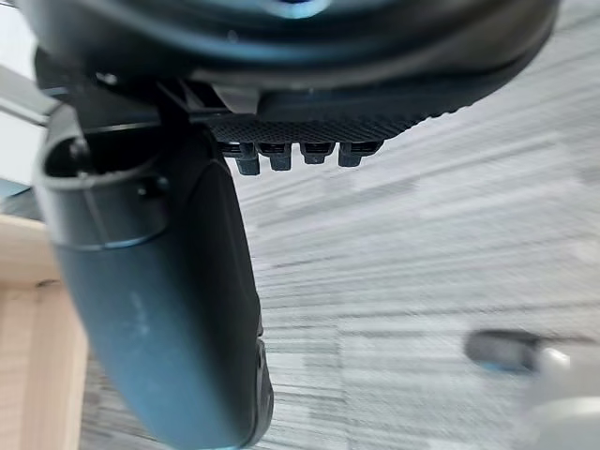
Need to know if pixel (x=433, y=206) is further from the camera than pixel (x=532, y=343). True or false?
True.

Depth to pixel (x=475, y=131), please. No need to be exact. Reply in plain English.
It's 57 centimeters away.

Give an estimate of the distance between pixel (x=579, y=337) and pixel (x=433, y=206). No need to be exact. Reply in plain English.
That's roughly 31 centimeters.

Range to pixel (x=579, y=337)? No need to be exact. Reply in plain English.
43 centimeters or so.

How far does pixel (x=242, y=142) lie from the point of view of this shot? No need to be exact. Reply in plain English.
Somewhere near 9 centimeters.

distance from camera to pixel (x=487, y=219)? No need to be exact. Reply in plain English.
I'd say 53 centimeters.

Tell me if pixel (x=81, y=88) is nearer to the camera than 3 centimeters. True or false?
False.

